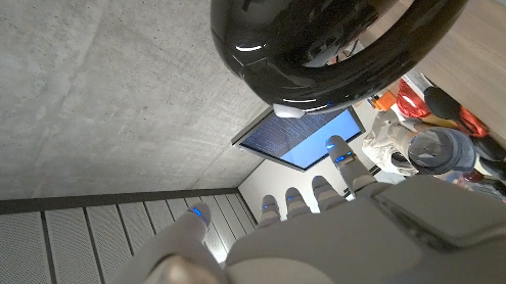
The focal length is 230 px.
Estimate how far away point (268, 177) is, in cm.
248.3
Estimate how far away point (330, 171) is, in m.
2.15
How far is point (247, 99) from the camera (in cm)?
160.3
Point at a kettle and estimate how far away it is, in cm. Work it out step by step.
Pixel: (331, 24)
Edge pixels: (213, 40), (440, 40)
Size in pixels = 440 - 213 = 227 px
Physical size: about 17.2 cm
Distance from the camera = focal length * physical size / size in pixels = 230 * 17.2 / 227 = 17.4 cm
